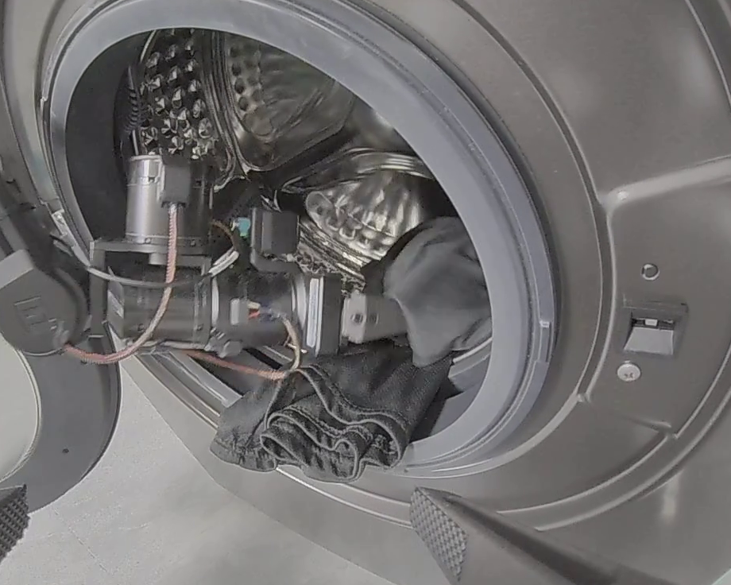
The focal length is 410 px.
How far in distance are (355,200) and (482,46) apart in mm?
427

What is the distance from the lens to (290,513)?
482mm

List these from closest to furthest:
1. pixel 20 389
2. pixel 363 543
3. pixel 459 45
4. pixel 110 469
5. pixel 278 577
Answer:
pixel 459 45
pixel 20 389
pixel 363 543
pixel 278 577
pixel 110 469

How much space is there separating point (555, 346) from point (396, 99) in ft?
0.331

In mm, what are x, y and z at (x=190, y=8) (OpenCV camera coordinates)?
(-52, -98, 114)

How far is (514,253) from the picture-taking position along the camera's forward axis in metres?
0.134

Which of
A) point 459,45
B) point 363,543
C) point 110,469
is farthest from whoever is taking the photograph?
point 110,469

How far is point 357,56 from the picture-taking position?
0.111 m

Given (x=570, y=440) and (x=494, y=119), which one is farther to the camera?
(x=570, y=440)

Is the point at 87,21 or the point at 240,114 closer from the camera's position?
the point at 87,21

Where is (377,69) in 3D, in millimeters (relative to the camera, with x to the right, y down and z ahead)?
(7, -62, 112)

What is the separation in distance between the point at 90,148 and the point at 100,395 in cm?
24.4

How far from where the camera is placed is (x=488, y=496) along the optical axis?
24.1cm

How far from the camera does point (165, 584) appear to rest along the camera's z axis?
0.489 m

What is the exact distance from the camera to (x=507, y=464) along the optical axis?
0.697 ft

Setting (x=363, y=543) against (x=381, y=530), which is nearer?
(x=381, y=530)

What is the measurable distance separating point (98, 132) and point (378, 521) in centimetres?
37.8

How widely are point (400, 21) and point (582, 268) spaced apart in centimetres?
9.0

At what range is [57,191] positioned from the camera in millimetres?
236

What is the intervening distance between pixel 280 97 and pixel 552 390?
437mm

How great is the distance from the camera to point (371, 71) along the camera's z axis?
113mm

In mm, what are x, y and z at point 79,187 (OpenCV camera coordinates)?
(-193, -76, 234)

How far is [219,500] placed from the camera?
1.988 feet
